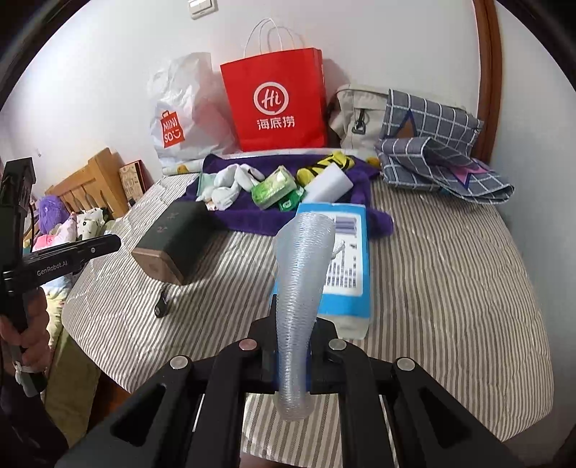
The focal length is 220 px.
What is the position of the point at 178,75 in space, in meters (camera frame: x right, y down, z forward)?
(-0.288, -0.429, 0.381)

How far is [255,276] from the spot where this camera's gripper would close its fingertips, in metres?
0.17

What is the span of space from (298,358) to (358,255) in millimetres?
155

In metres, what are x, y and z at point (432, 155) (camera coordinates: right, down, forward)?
(0.253, -0.161, 0.319)

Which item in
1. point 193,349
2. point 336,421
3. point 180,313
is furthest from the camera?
point 180,313

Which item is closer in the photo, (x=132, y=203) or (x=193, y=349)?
(x=193, y=349)

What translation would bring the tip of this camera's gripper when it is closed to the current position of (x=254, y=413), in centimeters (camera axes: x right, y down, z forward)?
(-3.8, 12.9, 3.9)

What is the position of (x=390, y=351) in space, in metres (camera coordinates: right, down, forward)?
(0.102, 0.111, 0.196)

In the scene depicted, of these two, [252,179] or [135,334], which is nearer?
[135,334]

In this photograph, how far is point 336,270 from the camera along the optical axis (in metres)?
0.20

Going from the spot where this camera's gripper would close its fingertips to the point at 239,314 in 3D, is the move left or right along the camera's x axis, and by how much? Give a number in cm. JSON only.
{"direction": "left", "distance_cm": 6.4}

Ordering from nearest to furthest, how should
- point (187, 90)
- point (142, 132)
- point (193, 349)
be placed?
point (193, 349) → point (187, 90) → point (142, 132)

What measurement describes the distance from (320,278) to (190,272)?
269 mm

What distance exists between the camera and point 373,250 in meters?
0.29

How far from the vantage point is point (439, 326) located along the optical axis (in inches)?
7.97

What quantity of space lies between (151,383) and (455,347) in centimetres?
27.3

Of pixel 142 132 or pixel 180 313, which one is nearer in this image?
pixel 180 313

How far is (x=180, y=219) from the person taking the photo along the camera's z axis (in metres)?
0.29

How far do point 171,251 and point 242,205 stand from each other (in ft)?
0.53

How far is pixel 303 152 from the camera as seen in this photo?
0.45 meters

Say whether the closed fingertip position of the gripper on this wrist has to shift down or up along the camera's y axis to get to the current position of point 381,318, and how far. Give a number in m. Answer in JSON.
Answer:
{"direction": "down", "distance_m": 0.046}

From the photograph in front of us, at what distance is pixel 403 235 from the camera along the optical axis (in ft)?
1.00

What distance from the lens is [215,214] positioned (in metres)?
0.34

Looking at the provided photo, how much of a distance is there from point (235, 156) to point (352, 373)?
526 mm

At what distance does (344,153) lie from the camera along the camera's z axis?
43.8cm

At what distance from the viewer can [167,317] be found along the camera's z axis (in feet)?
0.83
